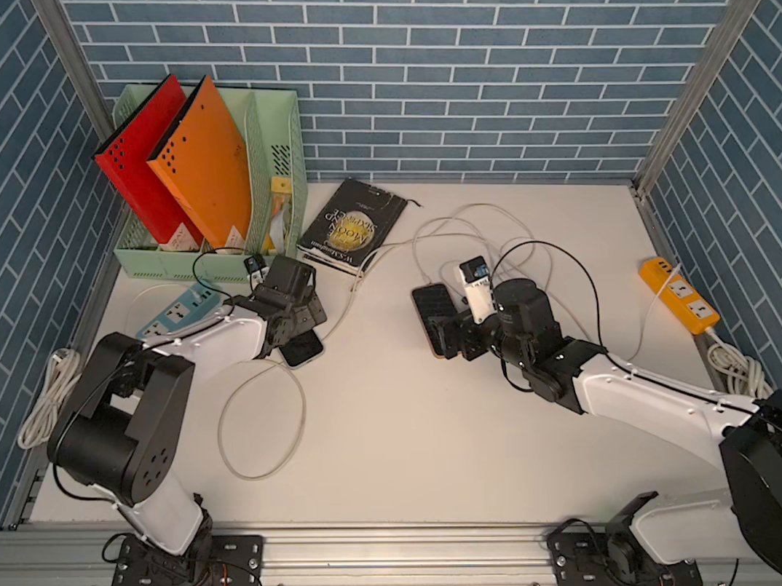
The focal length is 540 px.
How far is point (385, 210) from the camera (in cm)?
115.4
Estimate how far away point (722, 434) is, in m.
0.469
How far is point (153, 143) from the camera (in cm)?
86.5
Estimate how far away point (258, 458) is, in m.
0.846
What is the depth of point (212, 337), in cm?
57.4
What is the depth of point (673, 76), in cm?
106.6
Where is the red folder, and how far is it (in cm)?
(121, 159), 87.6 cm
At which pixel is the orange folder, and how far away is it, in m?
(194, 161), 0.866 m
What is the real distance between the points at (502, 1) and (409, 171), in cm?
43.1
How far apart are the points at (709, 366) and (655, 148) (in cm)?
48.2
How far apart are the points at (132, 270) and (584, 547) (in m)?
0.906
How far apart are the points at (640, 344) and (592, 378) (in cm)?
45.1
